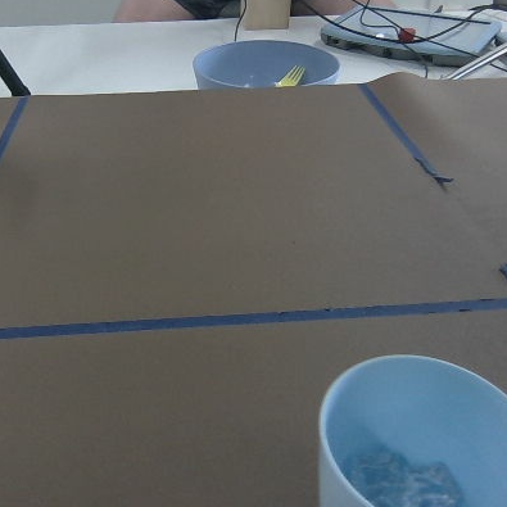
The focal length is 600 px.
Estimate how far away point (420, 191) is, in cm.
51.2
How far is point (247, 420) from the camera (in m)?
0.320
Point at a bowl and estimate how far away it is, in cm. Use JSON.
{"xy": [256, 63], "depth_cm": 87.0}
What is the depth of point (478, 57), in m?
1.015
